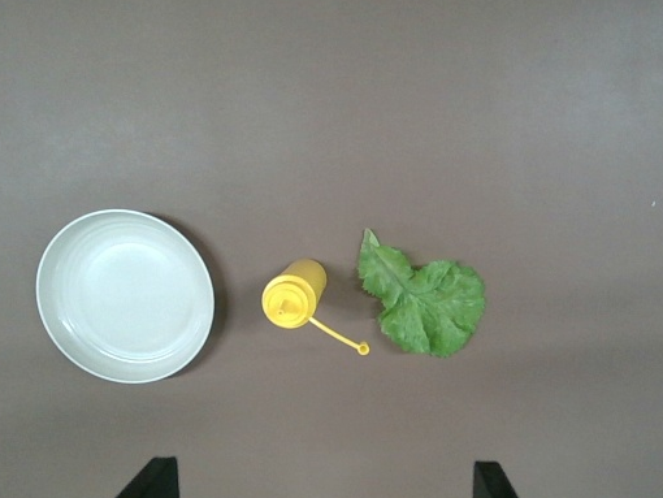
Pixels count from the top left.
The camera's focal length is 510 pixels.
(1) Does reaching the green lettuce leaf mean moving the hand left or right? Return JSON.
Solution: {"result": "right"}
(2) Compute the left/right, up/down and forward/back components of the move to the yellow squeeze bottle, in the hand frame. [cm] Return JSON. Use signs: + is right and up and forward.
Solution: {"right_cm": -5, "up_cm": 2, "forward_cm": 27}
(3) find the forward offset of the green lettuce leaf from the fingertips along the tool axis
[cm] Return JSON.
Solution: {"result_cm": 40}
